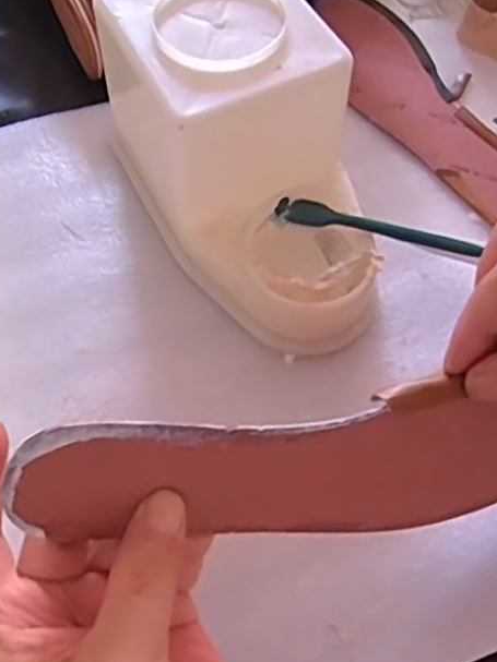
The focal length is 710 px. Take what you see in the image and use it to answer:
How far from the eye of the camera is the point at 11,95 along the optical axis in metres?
0.47

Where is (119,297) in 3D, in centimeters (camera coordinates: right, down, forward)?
(-7.2, -1.9, 39.5)

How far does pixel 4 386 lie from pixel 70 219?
0.353 feet

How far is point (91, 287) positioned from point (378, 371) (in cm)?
16.5

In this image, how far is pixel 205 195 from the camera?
0.35 m

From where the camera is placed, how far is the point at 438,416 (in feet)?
0.96

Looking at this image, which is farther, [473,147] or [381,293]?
[473,147]

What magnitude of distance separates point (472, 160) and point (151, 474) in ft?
0.97

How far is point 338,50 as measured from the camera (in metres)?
0.33

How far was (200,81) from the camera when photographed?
0.32m

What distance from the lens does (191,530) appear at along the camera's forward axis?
273 millimetres

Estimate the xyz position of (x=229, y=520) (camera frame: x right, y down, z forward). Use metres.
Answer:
(-0.007, 0.072, 0.280)

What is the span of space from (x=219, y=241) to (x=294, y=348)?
69mm

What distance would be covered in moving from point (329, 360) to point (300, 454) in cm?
11.2

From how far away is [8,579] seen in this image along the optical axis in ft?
0.89

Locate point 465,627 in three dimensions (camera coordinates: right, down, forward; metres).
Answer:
(0.094, 0.128, 0.324)

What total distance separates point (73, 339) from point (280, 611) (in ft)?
0.56

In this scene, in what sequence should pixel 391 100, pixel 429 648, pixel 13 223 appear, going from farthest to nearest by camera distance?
1. pixel 391 100
2. pixel 13 223
3. pixel 429 648

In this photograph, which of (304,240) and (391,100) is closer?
(304,240)

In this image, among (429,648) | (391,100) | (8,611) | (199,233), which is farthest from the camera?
(391,100)

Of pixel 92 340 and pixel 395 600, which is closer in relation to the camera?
pixel 395 600

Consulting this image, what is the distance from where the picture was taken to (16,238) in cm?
41.4

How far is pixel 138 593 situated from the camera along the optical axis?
0.24 metres
